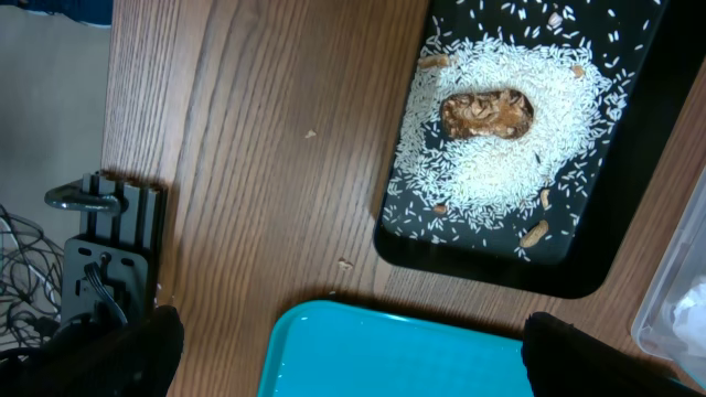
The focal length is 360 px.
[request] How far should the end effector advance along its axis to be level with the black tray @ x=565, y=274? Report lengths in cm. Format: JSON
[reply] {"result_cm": 17.7}
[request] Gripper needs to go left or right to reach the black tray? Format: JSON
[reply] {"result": "right"}
